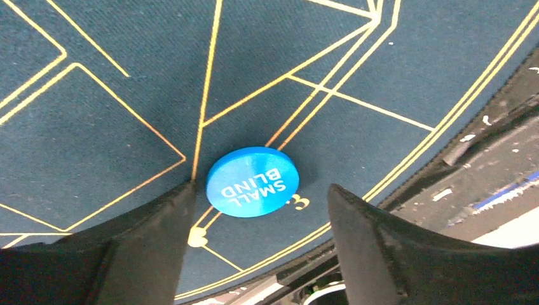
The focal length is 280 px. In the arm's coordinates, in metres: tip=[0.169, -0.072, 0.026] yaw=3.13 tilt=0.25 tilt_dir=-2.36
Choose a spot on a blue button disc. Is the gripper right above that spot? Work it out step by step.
Blue button disc: pixel (253, 176)
Spot straight below the gripper: (260, 187)
Offset right in the picture ≈ -0.004 m
Offset up in the picture ≈ 0.009 m
Picture right, in the arm's axes = (cos(yaw), sin(yaw)) = (cos(3.13), sin(3.13)) = (-1.000, 0.012)
Picture up, in the arm's axes = (-sin(yaw), cos(yaw)) = (-0.012, -1.000)
Move = offset right × picture right + offset up × picture up = -0.004 × (-1.000, 0.012) + 0.009 × (-0.012, -1.000) = (0.004, -0.009) m
Goal = tip + move = (0.169, -0.072) + (0.004, -0.009) = (0.173, -0.081) m
Distance to move = √(0.004² + (-0.009)²) = 0.010 m
Lined up (within 0.02 m)? 0.010 < 0.02, so yes
